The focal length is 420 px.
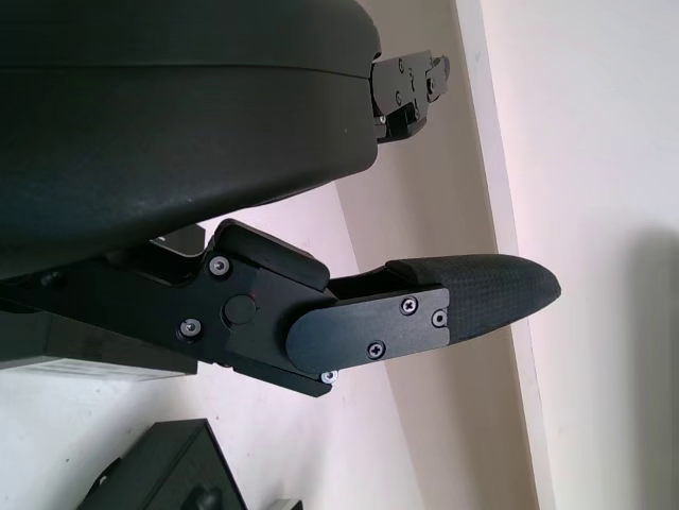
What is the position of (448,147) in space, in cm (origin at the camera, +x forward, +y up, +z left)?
(59.3, 14.9, -15.7)

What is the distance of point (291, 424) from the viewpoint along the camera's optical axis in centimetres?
40.3

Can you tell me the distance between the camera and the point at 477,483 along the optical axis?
2.680 ft

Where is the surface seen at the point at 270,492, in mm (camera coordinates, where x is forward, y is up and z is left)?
(348, -203, 57)

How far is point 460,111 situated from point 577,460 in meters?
0.689

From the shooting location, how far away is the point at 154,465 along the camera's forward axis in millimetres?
212

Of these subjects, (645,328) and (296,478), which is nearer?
(296,478)

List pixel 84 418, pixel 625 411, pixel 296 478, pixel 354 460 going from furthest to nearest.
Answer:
pixel 625 411
pixel 354 460
pixel 296 478
pixel 84 418

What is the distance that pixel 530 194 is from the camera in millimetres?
622

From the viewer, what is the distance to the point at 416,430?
0.788 m

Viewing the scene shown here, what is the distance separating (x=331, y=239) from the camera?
0.609 meters

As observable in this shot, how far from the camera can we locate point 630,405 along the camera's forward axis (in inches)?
28.24

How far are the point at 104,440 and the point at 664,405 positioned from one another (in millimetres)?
853

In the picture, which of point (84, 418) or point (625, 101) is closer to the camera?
point (84, 418)

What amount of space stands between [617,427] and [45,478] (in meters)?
0.868

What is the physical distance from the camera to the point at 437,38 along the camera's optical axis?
54.0cm

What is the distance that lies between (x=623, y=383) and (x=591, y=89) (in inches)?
19.26

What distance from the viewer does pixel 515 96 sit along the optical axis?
0.578 metres

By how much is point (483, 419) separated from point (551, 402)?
0.126 metres

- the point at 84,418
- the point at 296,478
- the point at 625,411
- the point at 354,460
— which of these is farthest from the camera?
the point at 625,411

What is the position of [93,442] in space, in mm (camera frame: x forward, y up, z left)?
(212, -98, 125)

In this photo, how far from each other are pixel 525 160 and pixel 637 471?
0.628 meters

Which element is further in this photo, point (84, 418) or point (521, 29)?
point (521, 29)
